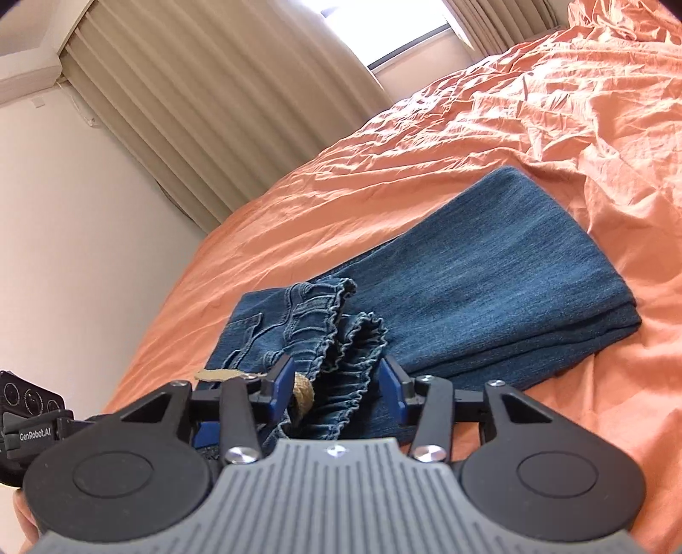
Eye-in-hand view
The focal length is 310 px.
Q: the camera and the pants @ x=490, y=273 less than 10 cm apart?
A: No
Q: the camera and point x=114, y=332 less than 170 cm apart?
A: Yes
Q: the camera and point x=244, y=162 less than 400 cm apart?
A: Yes
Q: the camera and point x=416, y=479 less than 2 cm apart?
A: No
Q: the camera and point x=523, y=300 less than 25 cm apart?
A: Yes
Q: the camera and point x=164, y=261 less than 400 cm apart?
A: Yes
